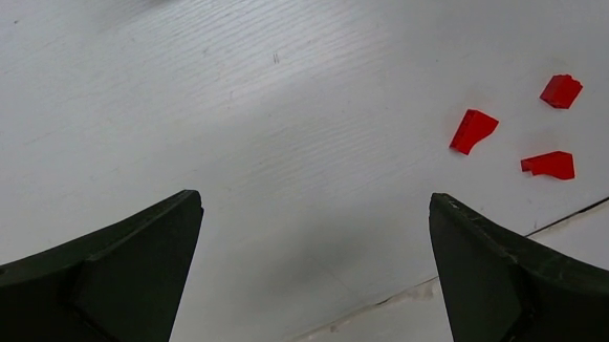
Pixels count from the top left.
> With the gripper fingers opening to 0.03 metres, is the small red plastic brick at (478, 125) too wide to fit between them? (Y/N)
N.
> Must the small red plastic brick at (478, 125) go left or right to be in the horizontal centre of the picture?
Left.
> Express, in the camera's frame, the shift needed to bring the red lego at (556, 164) to the location of the small red plastic brick at (478, 125): left/right, up/down, forward/back. Roughly is fine.
0.06 metres to the left, 0.03 metres up, 0.01 metres back.
